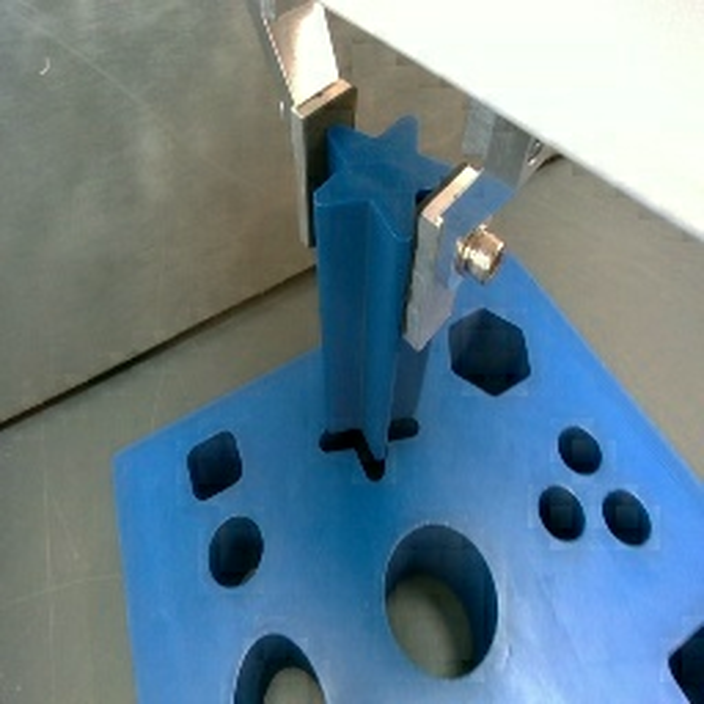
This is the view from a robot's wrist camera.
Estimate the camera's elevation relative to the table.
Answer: It's 8.8 inches up.
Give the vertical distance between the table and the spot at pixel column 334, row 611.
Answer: It's 2.0 inches up.
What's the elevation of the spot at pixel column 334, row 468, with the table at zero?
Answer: It's 2.0 inches up.
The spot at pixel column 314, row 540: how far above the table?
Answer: Its height is 2.0 inches.
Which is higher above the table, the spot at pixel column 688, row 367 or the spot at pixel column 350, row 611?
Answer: It's the spot at pixel column 350, row 611.
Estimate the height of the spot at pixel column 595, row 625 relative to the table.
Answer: Its height is 2.0 inches.
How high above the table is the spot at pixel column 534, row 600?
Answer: It's 2.0 inches up.
